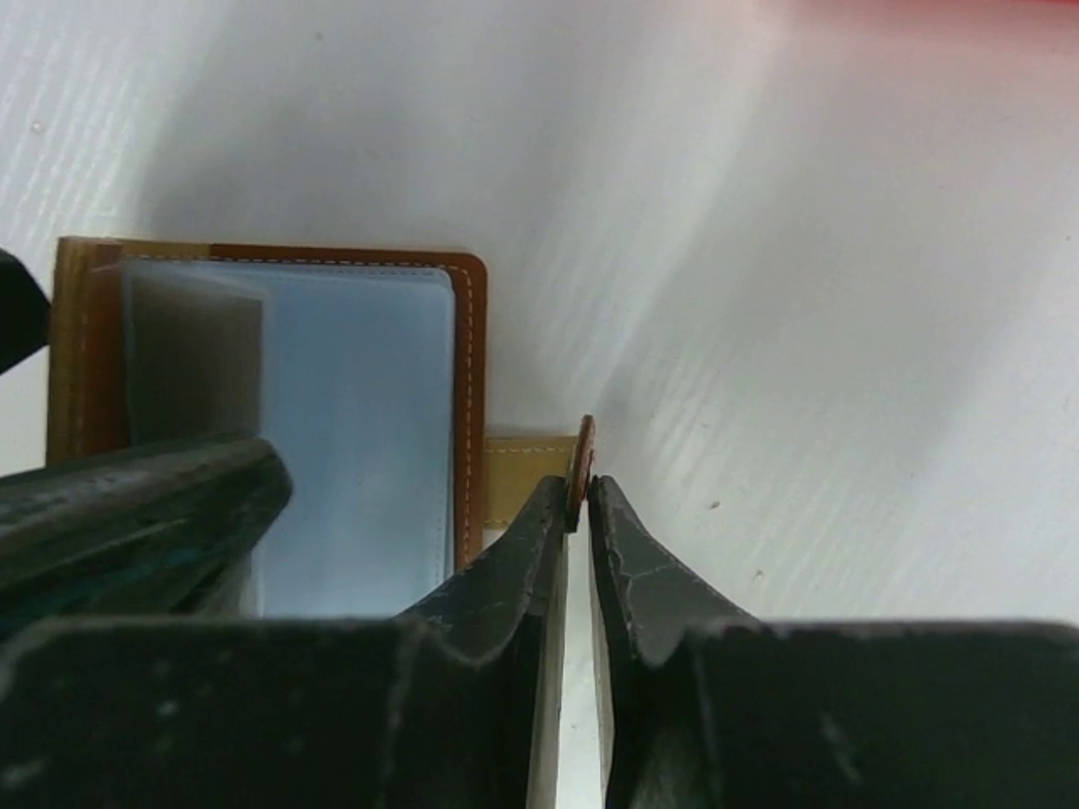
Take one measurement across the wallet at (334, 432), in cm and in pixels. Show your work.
Physical size ≈ 10.2 cm
Endpoints: (48, 422), (577, 441)
Size in pixels = √((577 - 48)² + (441 - 422)²) = 529 px
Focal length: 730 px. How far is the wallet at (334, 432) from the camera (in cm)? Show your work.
Distance = focal length · physical size / size in pixels = 730 · 10.2 / 529 = 14.1 cm
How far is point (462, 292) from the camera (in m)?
0.156
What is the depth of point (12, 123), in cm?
14.6
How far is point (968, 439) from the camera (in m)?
0.170
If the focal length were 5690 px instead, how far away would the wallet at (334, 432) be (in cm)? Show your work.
Distance = focal length · physical size / size in pixels = 5690 · 10.2 / 529 = 109.7 cm
